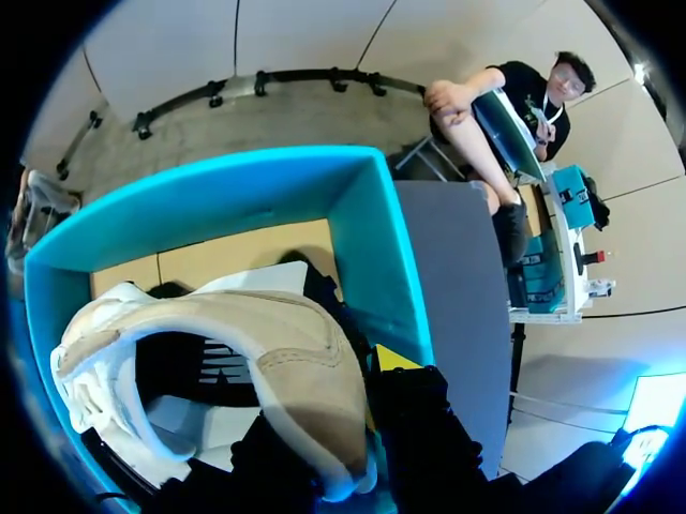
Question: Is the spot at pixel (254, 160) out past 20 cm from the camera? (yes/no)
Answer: No.

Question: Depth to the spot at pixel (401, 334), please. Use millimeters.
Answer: 148

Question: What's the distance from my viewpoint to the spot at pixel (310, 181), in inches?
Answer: 6.0

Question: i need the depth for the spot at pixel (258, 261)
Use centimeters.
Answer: 22.4

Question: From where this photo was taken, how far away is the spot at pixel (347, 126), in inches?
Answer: 47.0

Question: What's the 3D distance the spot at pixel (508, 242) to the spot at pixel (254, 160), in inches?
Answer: 32.0

